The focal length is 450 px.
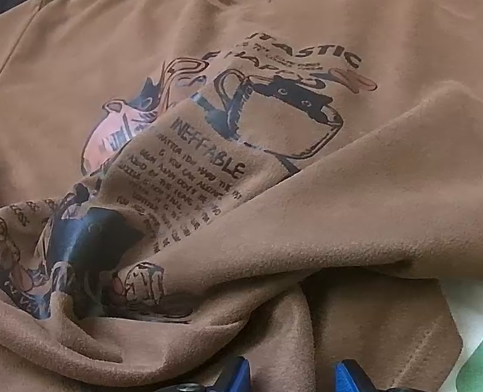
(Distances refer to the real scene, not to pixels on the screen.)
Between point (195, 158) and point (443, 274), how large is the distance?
124mm

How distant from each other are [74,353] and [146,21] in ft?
0.990

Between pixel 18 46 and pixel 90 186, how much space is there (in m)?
0.276

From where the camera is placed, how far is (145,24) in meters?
0.376

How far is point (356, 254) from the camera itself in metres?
0.166

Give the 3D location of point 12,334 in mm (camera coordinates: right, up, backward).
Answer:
(-98, -54, -168)

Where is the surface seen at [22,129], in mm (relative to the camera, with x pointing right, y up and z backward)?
(-179, 58, -342)

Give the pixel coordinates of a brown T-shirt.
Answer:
(459, 137)

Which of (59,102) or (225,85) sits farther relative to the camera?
(59,102)

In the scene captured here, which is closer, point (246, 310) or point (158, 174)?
point (246, 310)

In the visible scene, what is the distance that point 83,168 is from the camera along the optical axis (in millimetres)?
293

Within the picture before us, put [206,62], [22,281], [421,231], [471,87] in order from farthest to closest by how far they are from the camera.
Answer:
[206,62], [471,87], [22,281], [421,231]

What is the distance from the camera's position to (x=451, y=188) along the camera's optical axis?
18.7 centimetres

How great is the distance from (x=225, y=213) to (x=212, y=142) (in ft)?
0.120

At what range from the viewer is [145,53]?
0.350 metres

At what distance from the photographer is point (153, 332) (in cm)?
17.6

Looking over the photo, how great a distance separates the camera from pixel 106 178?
0.746 feet

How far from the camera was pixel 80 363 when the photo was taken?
162mm
